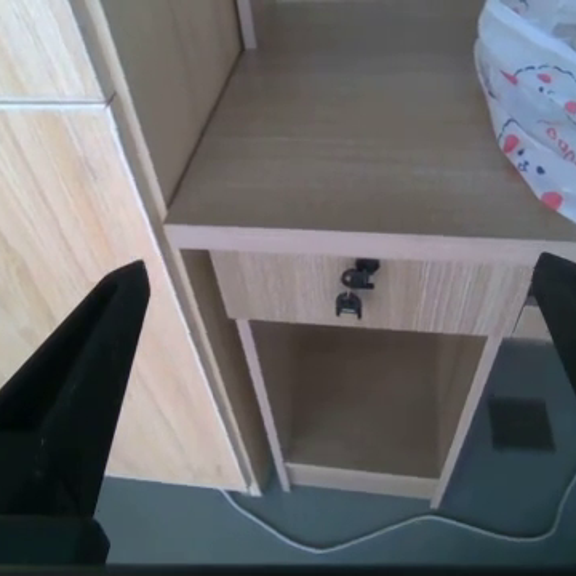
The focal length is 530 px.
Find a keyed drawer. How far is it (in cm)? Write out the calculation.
Location: (426, 296)
Edges: (221, 286), (522, 301)
Apparent size = √((522 − 221)² + (301 − 286)²) = 301 px
Actual size ≈ 28.7 cm
Depth = focal length × actual size ÷ apparent size = 530 × 28.7 ÷ 301 = 50.5 cm
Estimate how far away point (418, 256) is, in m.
0.441
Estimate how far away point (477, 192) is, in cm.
45.8
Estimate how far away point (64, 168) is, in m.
0.420
